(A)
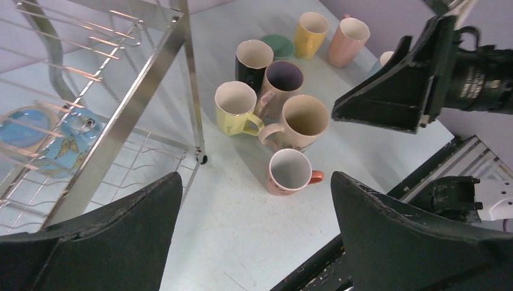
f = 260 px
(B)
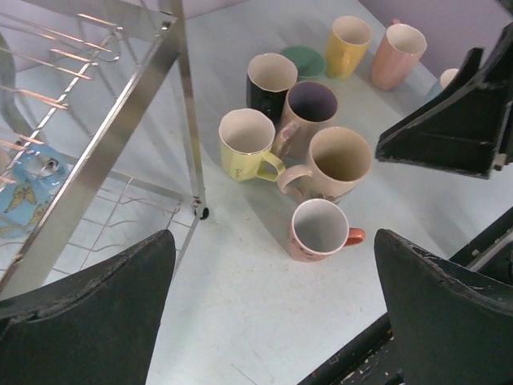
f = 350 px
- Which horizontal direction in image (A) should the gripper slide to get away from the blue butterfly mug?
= right
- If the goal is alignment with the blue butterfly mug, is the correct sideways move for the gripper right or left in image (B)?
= left
